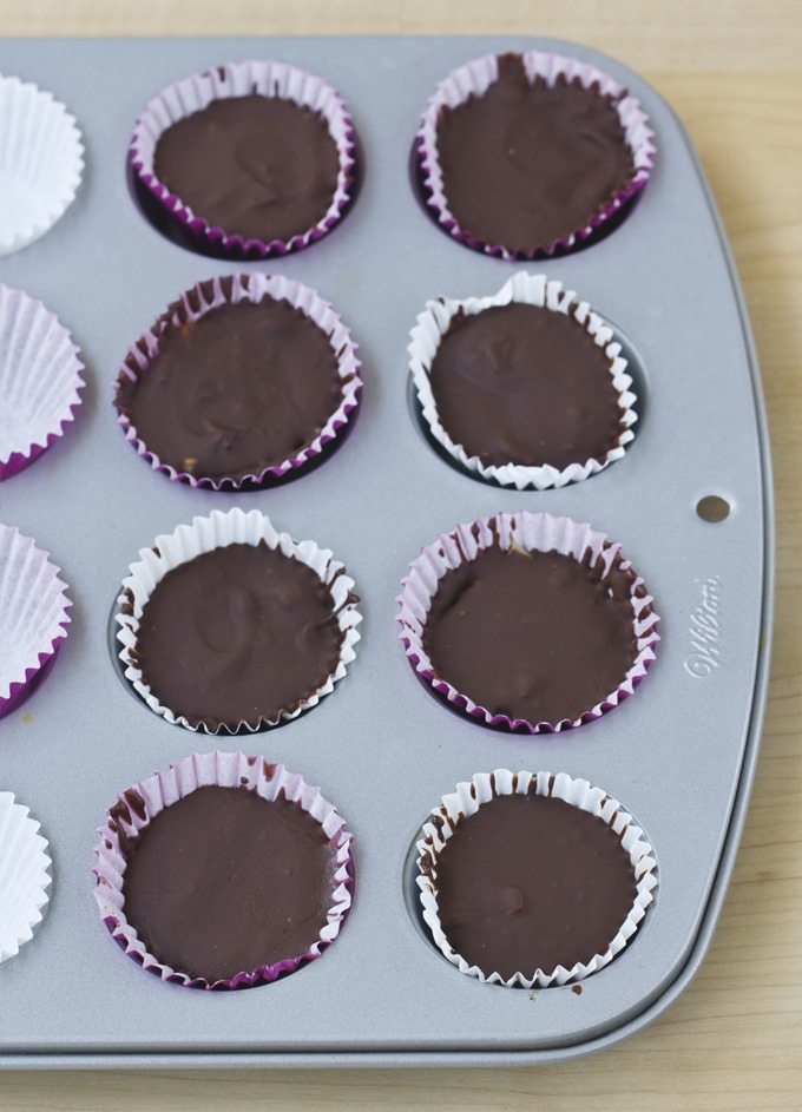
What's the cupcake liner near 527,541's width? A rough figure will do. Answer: 52 millimeters
